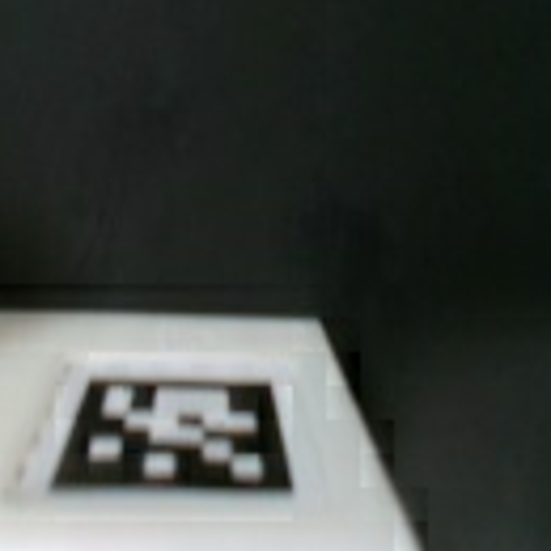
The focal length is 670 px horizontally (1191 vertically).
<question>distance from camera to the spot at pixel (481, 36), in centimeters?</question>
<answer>8.6cm.</answer>
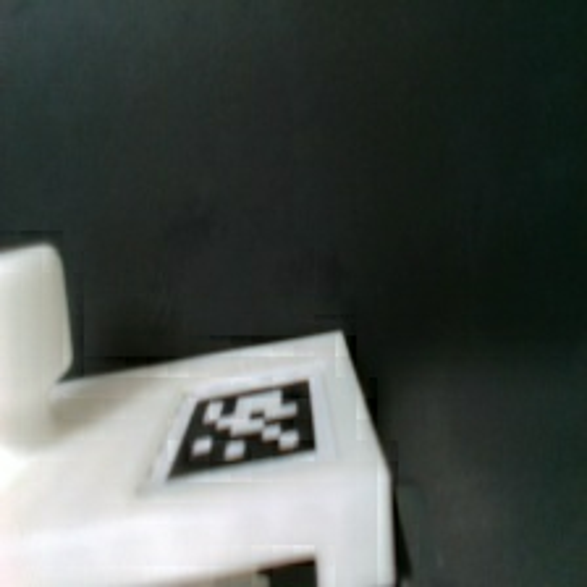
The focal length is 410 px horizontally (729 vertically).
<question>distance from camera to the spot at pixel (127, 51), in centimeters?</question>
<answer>8.5cm.</answer>
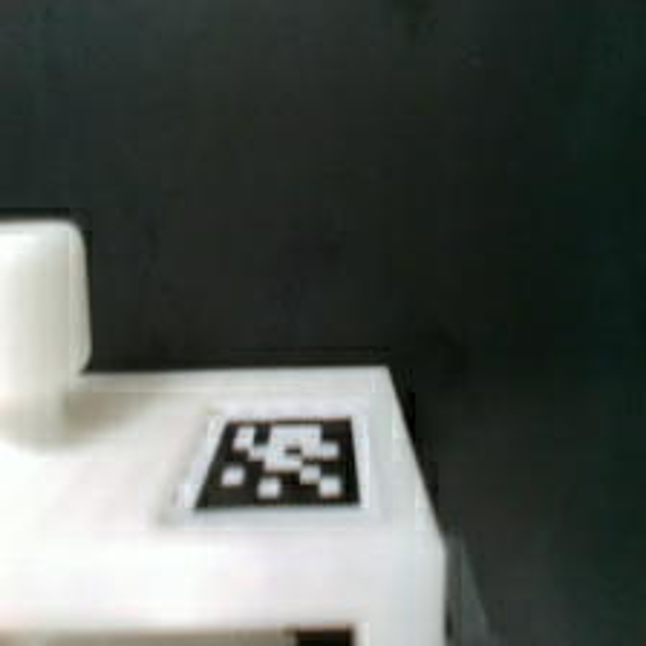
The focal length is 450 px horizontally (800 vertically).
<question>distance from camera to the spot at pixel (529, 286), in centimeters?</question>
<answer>9.1cm.</answer>
